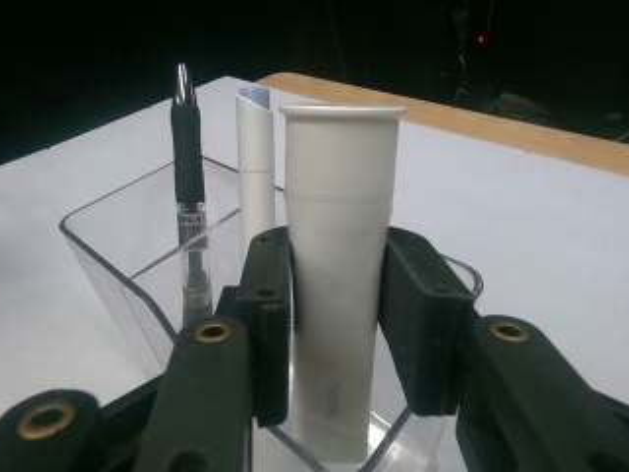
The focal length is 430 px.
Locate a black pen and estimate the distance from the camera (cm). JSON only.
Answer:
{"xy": [189, 197], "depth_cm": 17.1}

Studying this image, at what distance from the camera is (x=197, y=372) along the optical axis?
58 millimetres

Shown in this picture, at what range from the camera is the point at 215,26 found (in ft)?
3.667

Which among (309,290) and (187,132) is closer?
(309,290)

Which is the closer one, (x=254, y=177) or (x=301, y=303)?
(x=301, y=303)

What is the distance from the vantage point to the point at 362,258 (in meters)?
0.085

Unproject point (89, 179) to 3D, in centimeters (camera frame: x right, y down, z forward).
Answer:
(-20.6, -5.1, 37.9)

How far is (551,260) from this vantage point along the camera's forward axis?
0.264 m

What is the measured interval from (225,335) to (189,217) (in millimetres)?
115

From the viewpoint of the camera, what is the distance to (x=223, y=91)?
542mm

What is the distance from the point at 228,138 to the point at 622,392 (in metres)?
0.364

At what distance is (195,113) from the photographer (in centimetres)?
16.9

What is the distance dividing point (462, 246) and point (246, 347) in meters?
0.239

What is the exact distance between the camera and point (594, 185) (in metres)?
0.323

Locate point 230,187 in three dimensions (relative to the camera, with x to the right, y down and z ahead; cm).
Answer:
(-3.3, -1.9, 16.9)

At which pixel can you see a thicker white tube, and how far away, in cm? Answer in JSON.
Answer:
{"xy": [339, 266], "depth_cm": 8.5}

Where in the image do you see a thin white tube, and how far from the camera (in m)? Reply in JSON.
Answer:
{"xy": [256, 168], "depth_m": 0.143}

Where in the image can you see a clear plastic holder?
(118, 266)

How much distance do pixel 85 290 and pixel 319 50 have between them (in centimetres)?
136.5

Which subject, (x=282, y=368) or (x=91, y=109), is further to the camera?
(x=91, y=109)

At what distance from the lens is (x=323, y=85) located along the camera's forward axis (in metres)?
0.594
